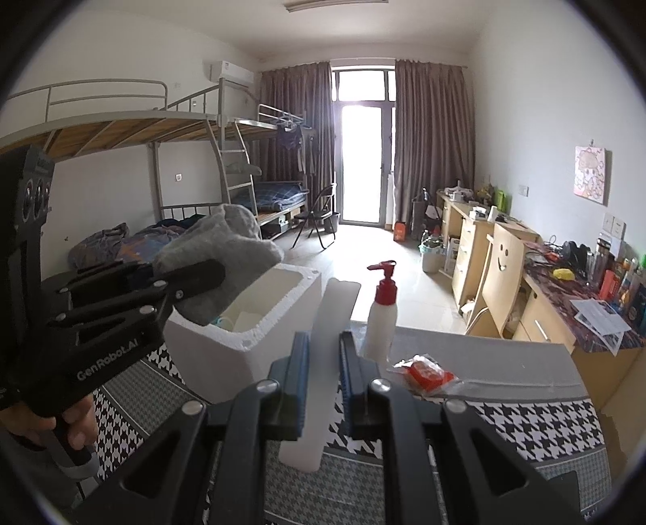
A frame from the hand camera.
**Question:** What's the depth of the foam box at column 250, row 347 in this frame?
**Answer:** From where the picture was taken, the foam box at column 250, row 347 is about 20.3 cm away.

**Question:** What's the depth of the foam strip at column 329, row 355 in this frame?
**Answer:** From where the picture was taken, the foam strip at column 329, row 355 is about 11.8 cm away.

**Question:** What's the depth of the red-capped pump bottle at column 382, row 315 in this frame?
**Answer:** From where the picture was taken, the red-capped pump bottle at column 382, row 315 is about 28.7 cm away.

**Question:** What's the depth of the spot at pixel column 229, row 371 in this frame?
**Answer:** From where the picture was taken, the spot at pixel column 229, row 371 is about 22.2 cm away.

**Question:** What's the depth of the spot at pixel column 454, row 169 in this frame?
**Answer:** From where the picture was taken, the spot at pixel column 454, row 169 is about 292.9 cm away.

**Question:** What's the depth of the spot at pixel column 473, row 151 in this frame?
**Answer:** From where the picture was taken, the spot at pixel column 473, row 151 is about 268.9 cm away.

